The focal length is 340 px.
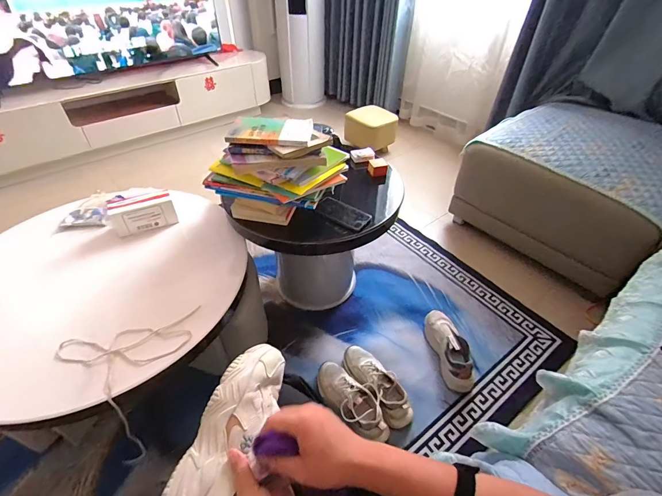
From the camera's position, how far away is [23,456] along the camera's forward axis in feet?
3.228

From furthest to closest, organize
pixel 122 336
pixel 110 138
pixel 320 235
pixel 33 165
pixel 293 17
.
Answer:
pixel 293 17
pixel 110 138
pixel 33 165
pixel 320 235
pixel 122 336

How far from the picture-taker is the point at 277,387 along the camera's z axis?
1.831ft

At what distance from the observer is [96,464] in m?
0.943

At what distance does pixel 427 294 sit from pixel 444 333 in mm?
269

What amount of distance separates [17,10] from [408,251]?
2.266m

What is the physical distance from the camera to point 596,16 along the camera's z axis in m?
1.228

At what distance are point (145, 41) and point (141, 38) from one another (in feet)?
0.092

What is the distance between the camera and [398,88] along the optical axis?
8.102ft

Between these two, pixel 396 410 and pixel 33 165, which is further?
pixel 33 165

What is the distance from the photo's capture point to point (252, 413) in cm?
47.8

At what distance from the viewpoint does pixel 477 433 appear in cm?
81.7

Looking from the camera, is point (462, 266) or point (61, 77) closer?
point (462, 266)

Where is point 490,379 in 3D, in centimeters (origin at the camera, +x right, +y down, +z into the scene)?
(54.1, 44.6, 116.7)

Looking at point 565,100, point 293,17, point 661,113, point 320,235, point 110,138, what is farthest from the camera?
point 293,17

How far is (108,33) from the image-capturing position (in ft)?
6.457

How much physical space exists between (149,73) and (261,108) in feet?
2.615

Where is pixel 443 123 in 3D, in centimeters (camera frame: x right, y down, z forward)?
(78.0, -86.7, 238.7)

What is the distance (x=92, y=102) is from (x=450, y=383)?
2.495m

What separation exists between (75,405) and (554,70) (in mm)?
2036

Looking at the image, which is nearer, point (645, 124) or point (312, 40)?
point (645, 124)

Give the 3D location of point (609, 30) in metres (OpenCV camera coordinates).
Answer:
(0.965, -0.756, 1.191)

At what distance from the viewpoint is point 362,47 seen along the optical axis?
244.0cm
